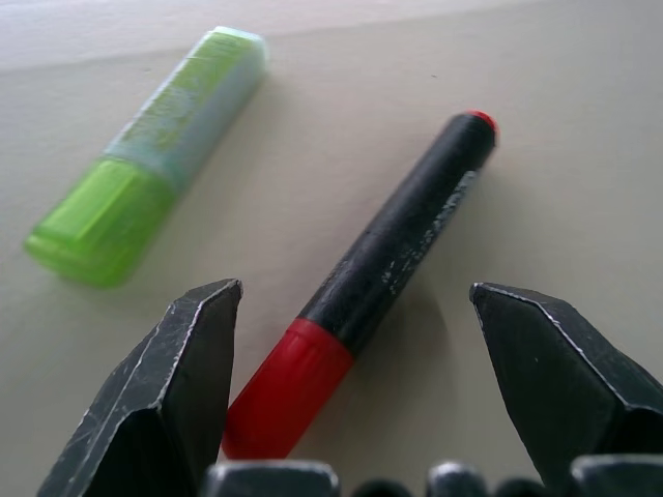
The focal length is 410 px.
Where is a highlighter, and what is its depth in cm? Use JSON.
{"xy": [145, 156], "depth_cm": 12.1}
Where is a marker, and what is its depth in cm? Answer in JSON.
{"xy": [368, 281], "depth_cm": 10.6}
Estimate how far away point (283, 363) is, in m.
0.10
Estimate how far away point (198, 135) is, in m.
0.13
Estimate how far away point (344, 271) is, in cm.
10.9
